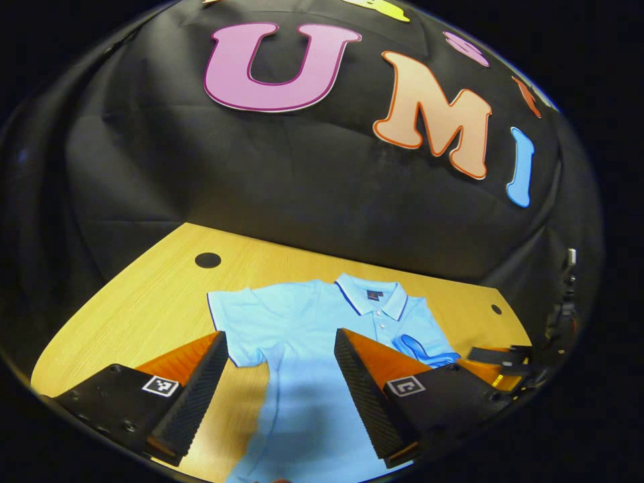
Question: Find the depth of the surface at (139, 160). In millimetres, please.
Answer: 328 mm.

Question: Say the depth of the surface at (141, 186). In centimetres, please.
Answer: 35.9 cm.

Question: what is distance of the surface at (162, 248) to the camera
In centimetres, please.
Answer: 34.4 cm.

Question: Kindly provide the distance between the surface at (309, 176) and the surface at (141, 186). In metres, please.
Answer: 0.401 m.

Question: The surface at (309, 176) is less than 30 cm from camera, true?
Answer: No.

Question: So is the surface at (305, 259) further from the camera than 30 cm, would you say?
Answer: Yes.

